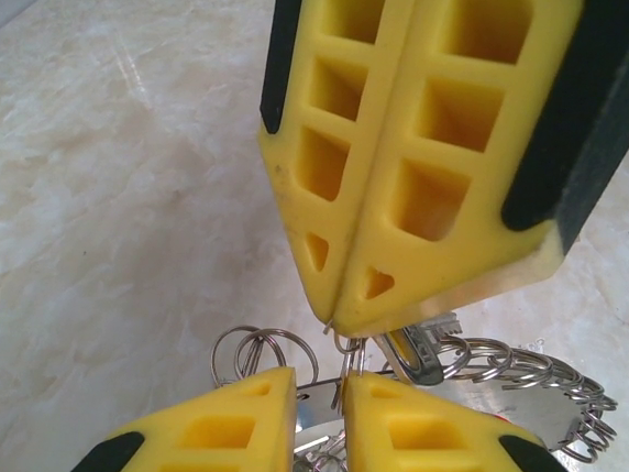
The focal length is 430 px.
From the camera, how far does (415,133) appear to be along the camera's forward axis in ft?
0.195

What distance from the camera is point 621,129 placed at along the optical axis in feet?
0.179

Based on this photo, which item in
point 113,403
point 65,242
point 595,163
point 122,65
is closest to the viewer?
point 595,163

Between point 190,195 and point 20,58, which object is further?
point 20,58

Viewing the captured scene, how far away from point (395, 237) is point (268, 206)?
268 millimetres

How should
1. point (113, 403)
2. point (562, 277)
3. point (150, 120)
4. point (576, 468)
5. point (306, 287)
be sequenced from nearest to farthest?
point (306, 287) < point (576, 468) < point (113, 403) < point (562, 277) < point (150, 120)

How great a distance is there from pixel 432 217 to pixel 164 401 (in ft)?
0.735

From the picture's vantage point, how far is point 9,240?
32.0 cm

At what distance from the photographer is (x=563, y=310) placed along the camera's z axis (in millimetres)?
260

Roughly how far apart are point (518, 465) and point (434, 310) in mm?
23

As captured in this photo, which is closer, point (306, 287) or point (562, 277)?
point (306, 287)

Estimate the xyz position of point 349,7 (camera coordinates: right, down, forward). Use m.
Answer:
(0.005, -0.036, 0.067)

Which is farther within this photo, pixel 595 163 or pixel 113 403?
pixel 113 403

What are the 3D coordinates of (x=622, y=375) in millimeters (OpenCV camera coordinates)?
(170, 77, 235)

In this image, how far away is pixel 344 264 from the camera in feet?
0.233

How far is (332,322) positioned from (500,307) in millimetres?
221

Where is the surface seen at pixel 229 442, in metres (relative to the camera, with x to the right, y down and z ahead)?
(-0.015, 0.036, 0.074)

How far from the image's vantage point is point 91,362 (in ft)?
0.846

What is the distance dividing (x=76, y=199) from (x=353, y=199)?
338mm

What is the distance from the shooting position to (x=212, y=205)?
1.083 feet

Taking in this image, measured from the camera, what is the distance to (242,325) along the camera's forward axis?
26.7cm

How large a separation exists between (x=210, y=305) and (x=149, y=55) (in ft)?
1.088

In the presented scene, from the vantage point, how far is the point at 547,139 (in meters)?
0.049
